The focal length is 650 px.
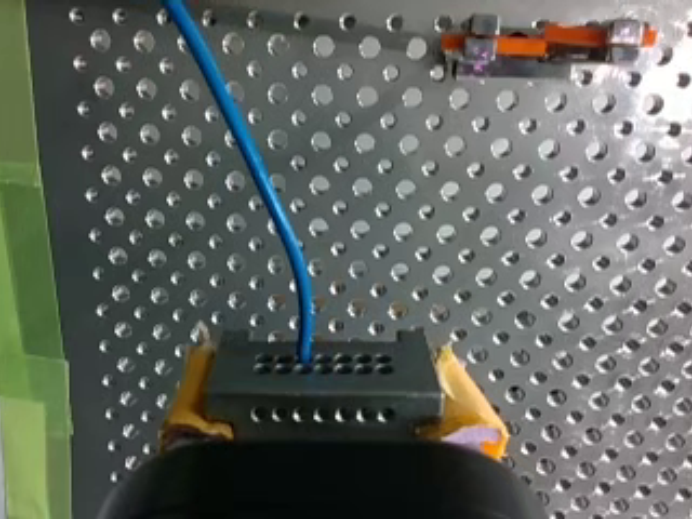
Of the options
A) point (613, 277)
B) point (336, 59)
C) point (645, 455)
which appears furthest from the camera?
point (645, 455)

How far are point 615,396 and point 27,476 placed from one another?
1.052ft

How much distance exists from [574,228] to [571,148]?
0.119 feet

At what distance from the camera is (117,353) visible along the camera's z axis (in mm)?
335

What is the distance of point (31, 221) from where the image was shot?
12.46 inches

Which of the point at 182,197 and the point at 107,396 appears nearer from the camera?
the point at 182,197

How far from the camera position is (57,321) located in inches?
13.06

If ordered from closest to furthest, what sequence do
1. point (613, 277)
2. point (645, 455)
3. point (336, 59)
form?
point (336, 59) < point (613, 277) < point (645, 455)

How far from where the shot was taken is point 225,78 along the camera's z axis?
0.955ft

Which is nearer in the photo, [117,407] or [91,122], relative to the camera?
[91,122]

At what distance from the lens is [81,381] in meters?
0.341

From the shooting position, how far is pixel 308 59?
28.7 centimetres

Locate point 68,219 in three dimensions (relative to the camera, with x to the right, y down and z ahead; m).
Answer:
(-0.136, -0.020, 0.315)

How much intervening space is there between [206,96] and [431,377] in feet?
0.710

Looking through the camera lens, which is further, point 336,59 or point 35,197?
point 35,197

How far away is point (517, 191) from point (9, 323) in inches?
10.38

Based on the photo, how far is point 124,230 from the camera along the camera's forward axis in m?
0.315

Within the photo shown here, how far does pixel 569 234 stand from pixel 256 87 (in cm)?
15.6

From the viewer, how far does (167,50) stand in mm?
289

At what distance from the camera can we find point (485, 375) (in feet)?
1.069

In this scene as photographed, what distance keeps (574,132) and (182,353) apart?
0.707ft

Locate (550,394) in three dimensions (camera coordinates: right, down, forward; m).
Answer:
(0.102, 0.068, 0.330)

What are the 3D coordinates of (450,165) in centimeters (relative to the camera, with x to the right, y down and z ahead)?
(4.7, -4.2, 29.6)
